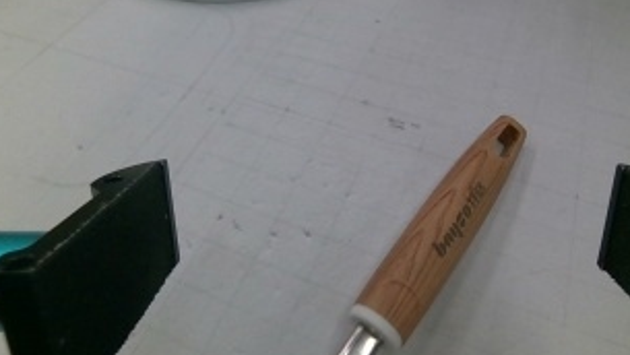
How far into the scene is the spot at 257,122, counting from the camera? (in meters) approximately 0.230 meters
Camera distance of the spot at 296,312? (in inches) approximately 6.8 inches
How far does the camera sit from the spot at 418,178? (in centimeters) approximately 20.5 centimeters
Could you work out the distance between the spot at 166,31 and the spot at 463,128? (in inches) approximately 7.3 inches
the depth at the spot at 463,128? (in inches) approximately 8.7 inches
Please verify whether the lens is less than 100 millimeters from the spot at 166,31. nope
